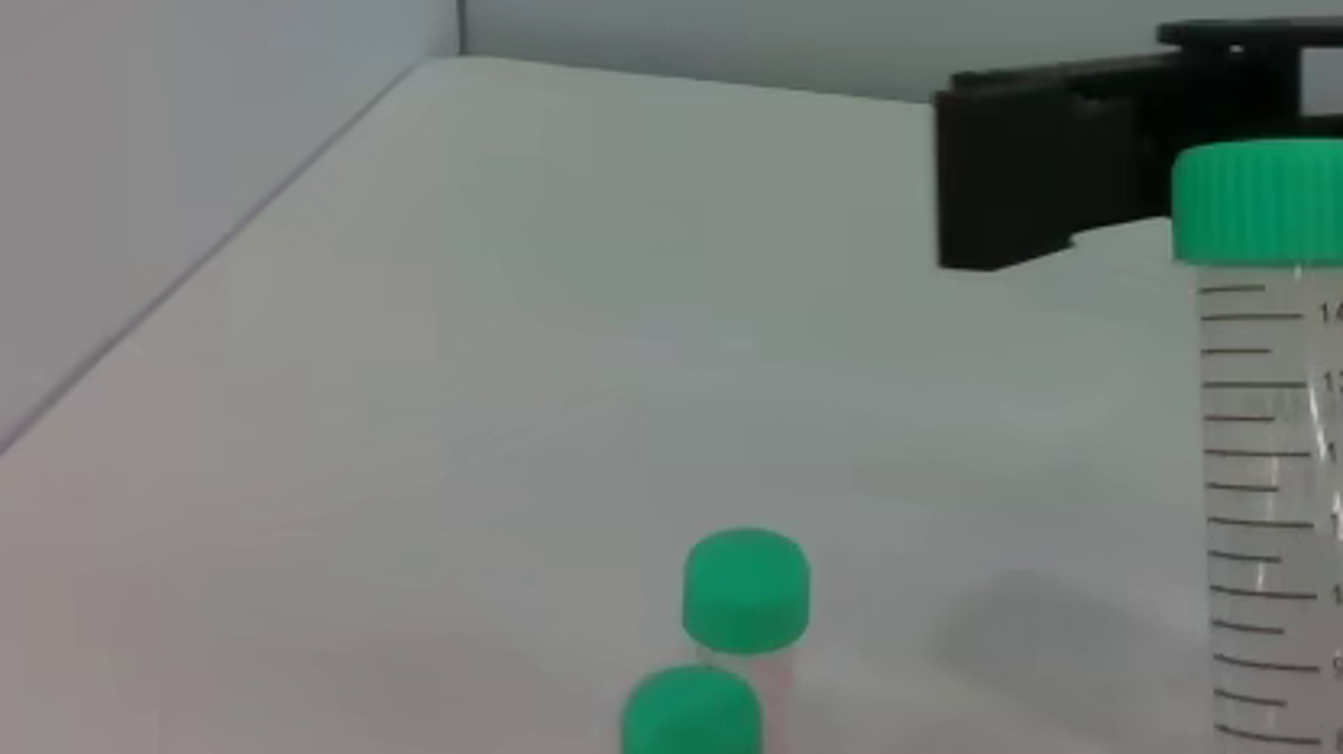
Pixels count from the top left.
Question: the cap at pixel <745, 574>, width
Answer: Approx. 2.0 cm.

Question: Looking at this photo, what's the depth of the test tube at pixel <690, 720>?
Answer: Approx. 28.5 cm.

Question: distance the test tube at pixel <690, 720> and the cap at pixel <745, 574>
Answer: Approx. 3.5 cm.

